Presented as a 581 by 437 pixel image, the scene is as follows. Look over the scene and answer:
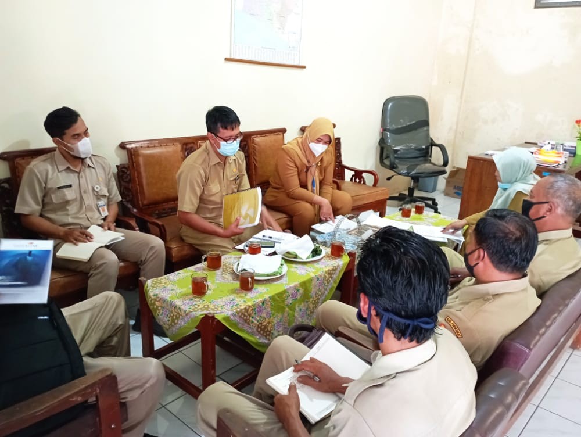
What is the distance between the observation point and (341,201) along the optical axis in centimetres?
356

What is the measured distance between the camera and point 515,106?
17.0 ft

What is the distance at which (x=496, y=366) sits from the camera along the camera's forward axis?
1313 mm

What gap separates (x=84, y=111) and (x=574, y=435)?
3.04 meters

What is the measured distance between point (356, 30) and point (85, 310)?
368 centimetres

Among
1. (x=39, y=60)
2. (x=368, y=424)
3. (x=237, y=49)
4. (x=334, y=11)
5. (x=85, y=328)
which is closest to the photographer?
(x=368, y=424)

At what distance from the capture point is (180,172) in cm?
264

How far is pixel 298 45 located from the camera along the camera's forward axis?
383cm

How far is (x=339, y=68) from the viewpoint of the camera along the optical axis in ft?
14.1

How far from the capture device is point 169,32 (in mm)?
2996

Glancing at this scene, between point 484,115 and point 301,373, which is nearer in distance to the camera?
point 301,373

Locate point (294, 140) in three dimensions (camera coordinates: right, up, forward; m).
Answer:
(0.03, 0.58, 3.32)

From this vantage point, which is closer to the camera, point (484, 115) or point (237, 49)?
point (237, 49)

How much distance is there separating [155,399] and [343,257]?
1.15 meters

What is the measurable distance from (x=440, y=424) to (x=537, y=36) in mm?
5194

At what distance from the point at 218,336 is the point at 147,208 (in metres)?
1.13

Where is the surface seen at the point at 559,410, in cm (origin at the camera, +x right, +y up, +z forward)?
(123, -88, 204)

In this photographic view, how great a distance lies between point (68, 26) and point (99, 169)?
2.71 feet

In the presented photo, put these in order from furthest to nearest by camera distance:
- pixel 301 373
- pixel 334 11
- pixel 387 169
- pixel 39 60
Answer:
pixel 387 169 → pixel 334 11 → pixel 39 60 → pixel 301 373

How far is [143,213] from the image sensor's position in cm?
287

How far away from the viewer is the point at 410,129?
504cm

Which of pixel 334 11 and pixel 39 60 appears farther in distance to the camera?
pixel 334 11

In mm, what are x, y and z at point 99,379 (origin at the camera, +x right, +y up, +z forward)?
(-502, -422, 1174)
